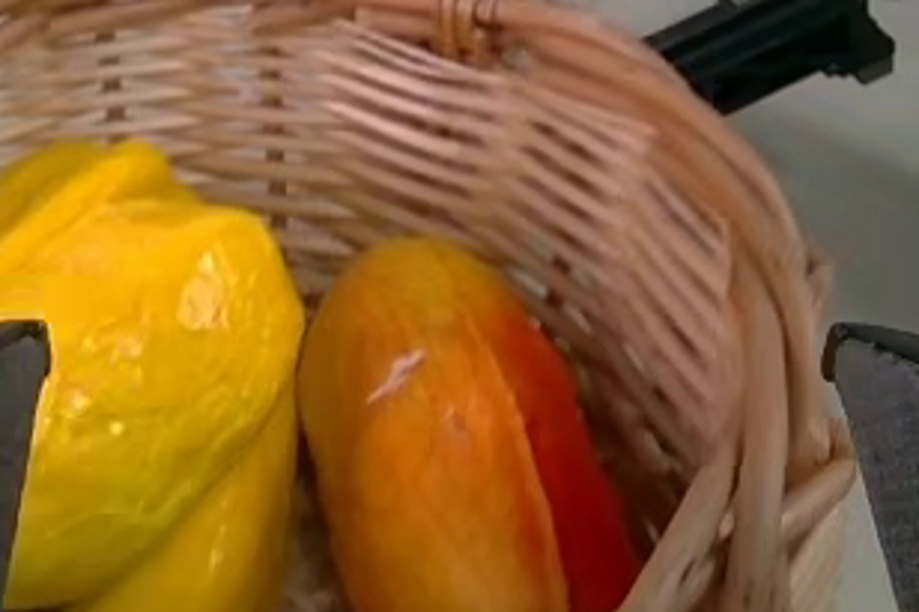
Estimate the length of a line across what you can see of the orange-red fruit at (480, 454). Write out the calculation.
Real size ≈ 4.8 cm
Endpoints: (323, 517), (584, 413)
Size in pixels = √((584 - 323)² + (517 - 413)²) = 281 px
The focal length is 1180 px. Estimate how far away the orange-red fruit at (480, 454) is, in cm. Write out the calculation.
Depth = focal length · real size / size in pixels = 1180 · 4.8 / 281 = 20.2 cm
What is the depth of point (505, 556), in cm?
17.7
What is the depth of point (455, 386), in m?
0.195
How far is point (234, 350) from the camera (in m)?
0.180
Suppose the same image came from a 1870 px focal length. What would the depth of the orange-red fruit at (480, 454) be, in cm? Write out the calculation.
Depth = focal length · real size / size in pixels = 1870 · 4.8 / 281 = 31.9 cm
